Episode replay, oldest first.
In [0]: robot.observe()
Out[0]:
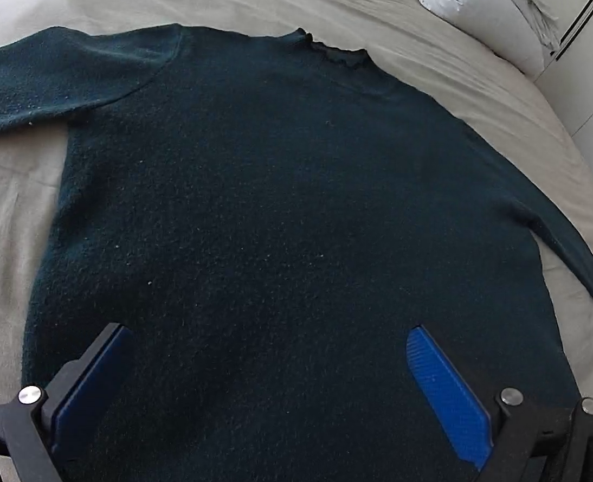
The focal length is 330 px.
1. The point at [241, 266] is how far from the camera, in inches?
7.5
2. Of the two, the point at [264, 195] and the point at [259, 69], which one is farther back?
point at [259, 69]
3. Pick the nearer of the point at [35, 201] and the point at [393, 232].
point at [35, 201]
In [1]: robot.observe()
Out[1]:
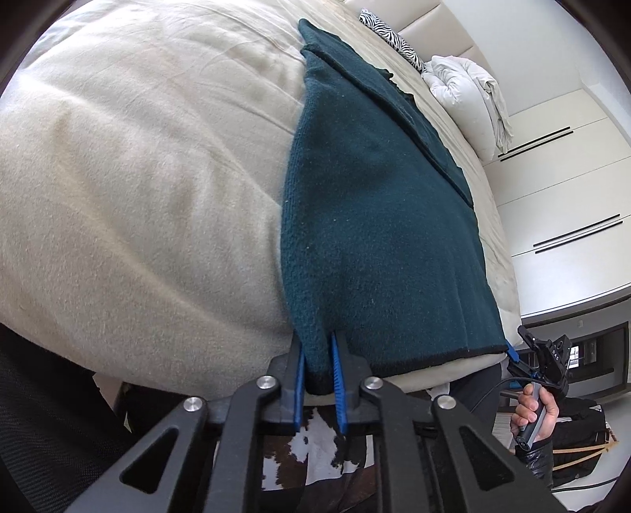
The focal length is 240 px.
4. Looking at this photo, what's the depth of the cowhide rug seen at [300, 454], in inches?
6.5
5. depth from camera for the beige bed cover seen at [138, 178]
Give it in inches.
3.2
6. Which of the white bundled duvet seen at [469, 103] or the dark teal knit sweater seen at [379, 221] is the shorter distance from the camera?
dark teal knit sweater
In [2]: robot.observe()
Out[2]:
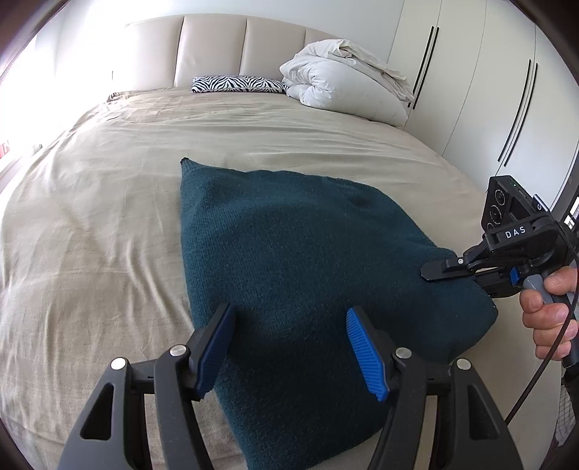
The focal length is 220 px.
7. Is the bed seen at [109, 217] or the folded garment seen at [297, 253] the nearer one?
folded garment
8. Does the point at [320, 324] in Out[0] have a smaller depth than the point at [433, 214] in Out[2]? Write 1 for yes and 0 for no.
1
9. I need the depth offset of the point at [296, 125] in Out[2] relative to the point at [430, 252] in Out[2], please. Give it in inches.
15.0
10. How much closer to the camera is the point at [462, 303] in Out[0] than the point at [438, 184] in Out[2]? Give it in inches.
9.3
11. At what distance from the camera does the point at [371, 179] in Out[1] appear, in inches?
7.5
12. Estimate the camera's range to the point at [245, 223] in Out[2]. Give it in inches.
5.5
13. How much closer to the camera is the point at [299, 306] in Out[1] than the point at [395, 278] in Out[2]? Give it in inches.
1.2
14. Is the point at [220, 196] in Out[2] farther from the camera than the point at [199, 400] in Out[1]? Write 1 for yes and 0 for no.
1
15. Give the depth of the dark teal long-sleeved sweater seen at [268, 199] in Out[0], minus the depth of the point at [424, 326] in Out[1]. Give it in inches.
1.6
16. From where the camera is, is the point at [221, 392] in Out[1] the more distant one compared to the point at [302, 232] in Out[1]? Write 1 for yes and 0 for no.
0
